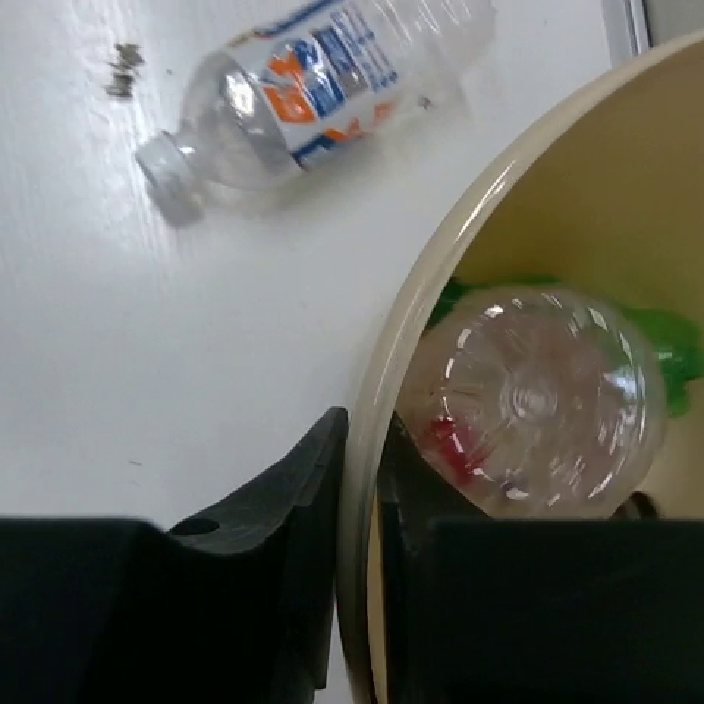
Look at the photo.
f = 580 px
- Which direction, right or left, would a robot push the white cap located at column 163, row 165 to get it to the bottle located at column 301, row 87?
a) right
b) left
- a
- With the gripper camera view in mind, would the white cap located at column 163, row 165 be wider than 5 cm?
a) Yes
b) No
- b
